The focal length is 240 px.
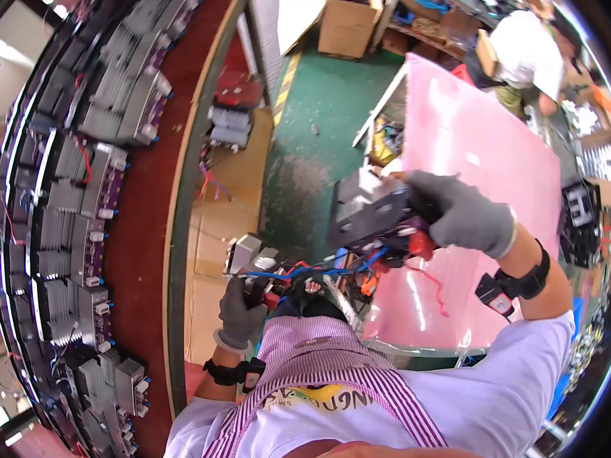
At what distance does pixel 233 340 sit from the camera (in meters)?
0.331

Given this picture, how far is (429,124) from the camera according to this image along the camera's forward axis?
46.9 centimetres

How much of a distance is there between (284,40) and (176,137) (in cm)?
153.1

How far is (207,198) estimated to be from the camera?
2.160ft

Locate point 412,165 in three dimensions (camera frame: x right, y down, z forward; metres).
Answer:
(0.234, -0.135, 0.460)

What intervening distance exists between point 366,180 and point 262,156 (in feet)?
1.605

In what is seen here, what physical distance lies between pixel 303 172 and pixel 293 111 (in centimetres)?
37.6

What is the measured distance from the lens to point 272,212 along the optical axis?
123.7cm

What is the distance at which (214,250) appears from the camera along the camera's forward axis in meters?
0.667

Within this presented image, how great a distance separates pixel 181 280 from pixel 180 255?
3.9 cm

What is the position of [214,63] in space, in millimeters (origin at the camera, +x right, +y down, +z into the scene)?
(-143, -274, 293)

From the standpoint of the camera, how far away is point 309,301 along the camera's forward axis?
1170 mm

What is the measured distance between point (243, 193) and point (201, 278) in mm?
295

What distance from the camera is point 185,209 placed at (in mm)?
307

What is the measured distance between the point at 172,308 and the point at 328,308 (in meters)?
0.872

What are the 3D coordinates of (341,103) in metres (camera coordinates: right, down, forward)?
(0.229, -0.743, 1.246)

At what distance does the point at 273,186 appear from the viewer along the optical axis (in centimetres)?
124.3

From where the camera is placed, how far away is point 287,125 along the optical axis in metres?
1.256
